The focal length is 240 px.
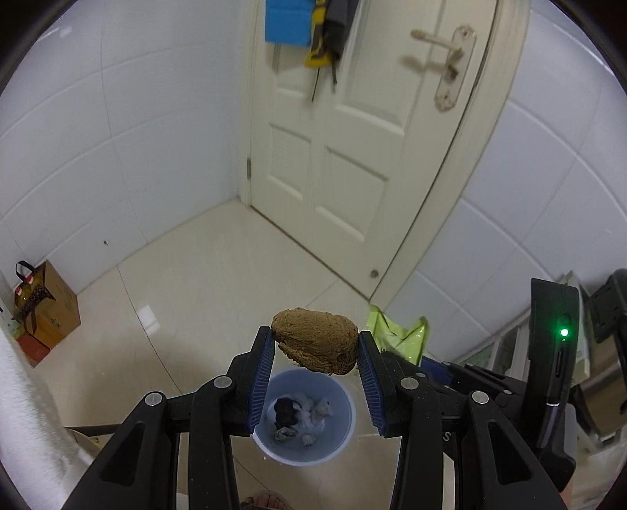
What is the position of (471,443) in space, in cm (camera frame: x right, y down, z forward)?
(4.3, 4.8, 4.4)

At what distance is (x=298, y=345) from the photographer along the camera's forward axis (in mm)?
108

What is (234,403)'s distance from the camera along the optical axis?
6.4 cm

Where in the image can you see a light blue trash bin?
(345, 428)

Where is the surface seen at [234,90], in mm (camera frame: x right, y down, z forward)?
(-204, -455, 479)

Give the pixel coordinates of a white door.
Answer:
(333, 137)

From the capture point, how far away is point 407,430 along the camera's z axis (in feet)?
0.175

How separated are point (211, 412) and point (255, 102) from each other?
2.254 feet

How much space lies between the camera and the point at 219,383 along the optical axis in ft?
0.224

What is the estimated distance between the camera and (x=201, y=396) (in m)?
0.062

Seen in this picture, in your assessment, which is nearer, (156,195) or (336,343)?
(336,343)

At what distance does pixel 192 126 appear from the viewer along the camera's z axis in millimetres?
495

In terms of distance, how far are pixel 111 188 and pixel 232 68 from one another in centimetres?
45.1

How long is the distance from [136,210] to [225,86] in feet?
1.395

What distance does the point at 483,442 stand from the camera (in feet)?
0.132

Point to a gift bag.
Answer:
[43,310]

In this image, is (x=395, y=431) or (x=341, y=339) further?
(x=341, y=339)

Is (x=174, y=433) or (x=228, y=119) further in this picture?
(x=228, y=119)

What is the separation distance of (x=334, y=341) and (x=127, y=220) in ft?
2.446

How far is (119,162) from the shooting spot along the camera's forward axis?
0.444 meters
